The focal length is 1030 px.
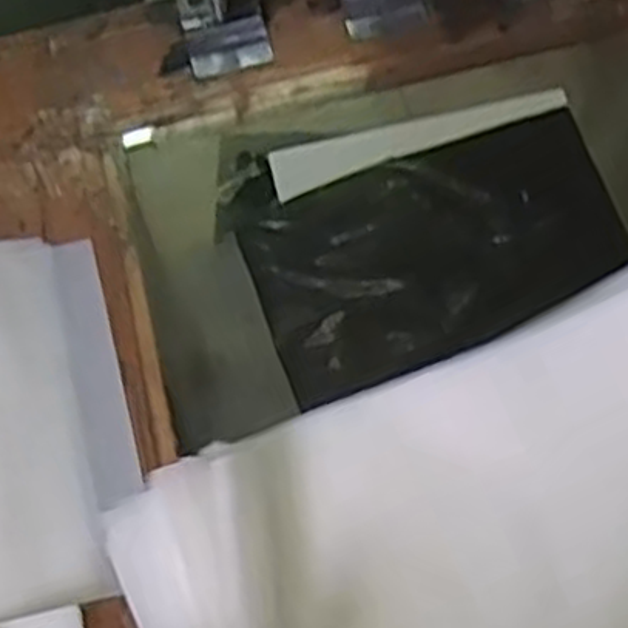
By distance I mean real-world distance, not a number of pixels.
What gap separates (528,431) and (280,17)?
1.256 feet

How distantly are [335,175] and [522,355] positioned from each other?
0.218 m

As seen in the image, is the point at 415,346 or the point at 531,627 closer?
the point at 531,627

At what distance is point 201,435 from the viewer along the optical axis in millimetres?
1058

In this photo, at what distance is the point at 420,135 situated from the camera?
729 millimetres

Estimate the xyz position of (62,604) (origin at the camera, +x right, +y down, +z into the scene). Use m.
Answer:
(-0.149, 0.172, 0.597)

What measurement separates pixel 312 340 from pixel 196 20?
266 millimetres

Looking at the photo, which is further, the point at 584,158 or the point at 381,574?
the point at 584,158

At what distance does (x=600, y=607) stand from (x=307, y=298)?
27.4 centimetres

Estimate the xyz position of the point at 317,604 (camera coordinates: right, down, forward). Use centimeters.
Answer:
(0.2, 16.0, 55.4)

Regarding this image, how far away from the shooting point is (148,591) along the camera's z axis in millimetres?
535

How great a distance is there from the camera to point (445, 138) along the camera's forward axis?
727 millimetres

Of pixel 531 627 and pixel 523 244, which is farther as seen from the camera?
pixel 523 244

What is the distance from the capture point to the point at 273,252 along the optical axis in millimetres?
708

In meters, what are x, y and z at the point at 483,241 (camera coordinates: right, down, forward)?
(0.114, -0.047, 0.697)

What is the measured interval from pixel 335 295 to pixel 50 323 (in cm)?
18.9

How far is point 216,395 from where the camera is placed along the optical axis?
1055 millimetres

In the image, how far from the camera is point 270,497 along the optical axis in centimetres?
55.9

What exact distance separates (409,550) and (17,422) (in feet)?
0.861

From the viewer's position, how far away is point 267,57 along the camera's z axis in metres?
0.776

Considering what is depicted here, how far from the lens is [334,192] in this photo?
72.4 centimetres
